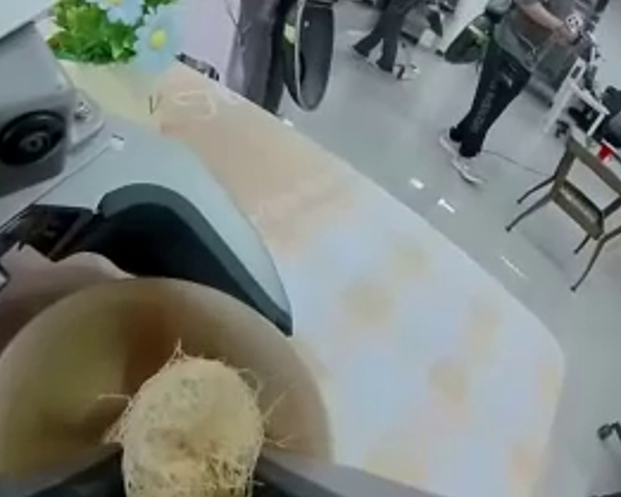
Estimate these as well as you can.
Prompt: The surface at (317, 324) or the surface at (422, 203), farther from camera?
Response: the surface at (422, 203)

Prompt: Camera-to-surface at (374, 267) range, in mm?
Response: ~269 millimetres

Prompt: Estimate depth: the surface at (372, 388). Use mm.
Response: ~201 millimetres

